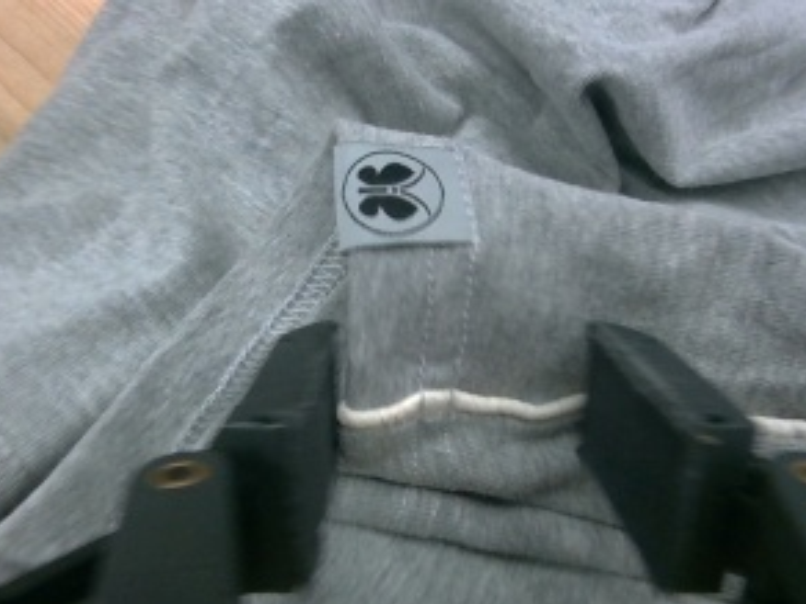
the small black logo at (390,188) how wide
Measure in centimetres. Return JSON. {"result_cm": 1.6}
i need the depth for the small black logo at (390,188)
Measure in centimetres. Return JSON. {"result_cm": 9.7}
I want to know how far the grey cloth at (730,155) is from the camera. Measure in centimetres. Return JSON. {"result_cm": 14.3}
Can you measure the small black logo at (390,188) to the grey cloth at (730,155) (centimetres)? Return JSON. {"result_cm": 9.4}
